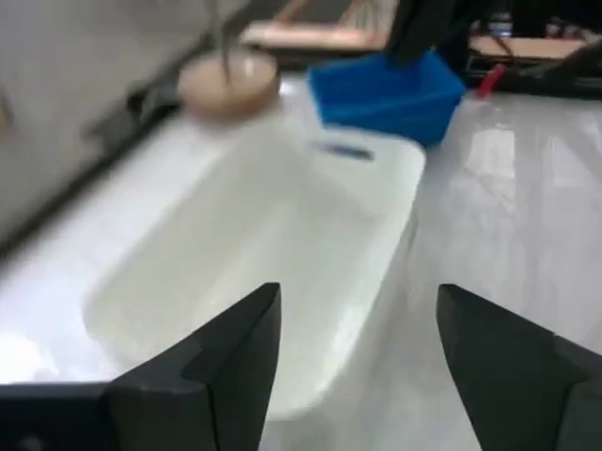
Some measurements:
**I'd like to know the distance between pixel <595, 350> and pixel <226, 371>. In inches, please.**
It comes to 12.4 in.

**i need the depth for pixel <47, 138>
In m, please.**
Roughly 2.320 m.

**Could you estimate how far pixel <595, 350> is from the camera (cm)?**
Roughly 27.7 cm from the viewpoint.

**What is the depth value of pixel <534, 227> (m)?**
Somewhere near 0.361 m.

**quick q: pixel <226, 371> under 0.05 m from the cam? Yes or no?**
no

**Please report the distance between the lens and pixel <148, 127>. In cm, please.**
Somewhere near 58.7 cm.

